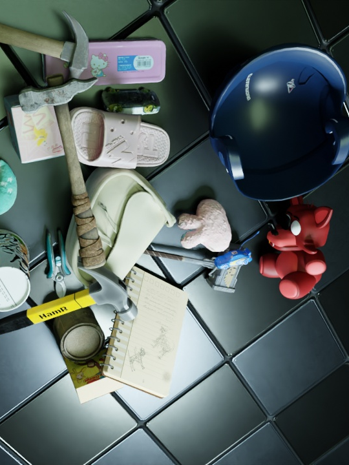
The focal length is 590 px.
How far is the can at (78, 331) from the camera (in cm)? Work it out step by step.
Edges: (70, 312), (87, 360)
Real size across the view ≈ 10.2 cm
Size in pixels = √((87 - 70)² + (360 - 312)²) = 51 px
Distance = focal length · real size / size in pixels = 590 · 10.2 / 51 = 118.0 cm
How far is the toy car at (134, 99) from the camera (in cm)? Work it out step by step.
Edges: (102, 101), (159, 101)
Real size across the view ≈ 10.1 cm
Size in pixels = 159 - 102 = 57 px
Distance = focal length · real size / size in pixels = 590 · 10.1 / 57 = 104.5 cm
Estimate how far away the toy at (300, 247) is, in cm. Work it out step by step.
Edges: (311, 204), (284, 296)
Real size across the view ≈ 19.6 cm
Size in pixels = √((311 - 284)² + (296 - 204)²) = 96 px
Distance = focal length · real size / size in pixels = 590 · 19.6 / 96 = 120.5 cm
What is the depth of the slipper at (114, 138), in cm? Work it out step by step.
Edges: (73, 136), (170, 142)
Real size across the view ≈ 16.6 cm
Size in pixels = √((170 - 73)² + (142 - 136)²) = 97 px
Distance = focal length · real size / size in pixels = 590 · 16.6 / 97 = 101.0 cm
